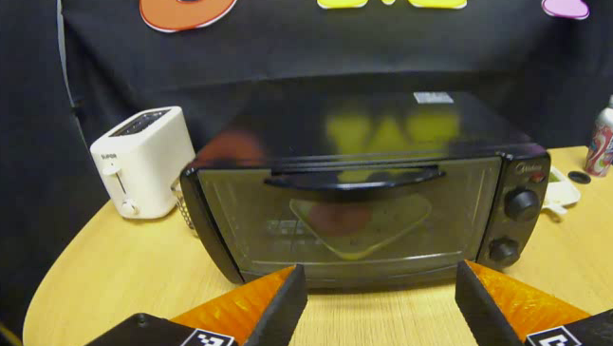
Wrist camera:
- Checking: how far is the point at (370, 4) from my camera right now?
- 20.5 inches
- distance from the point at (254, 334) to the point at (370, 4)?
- 25.1 inches
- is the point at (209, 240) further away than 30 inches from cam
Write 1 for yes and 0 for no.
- 0
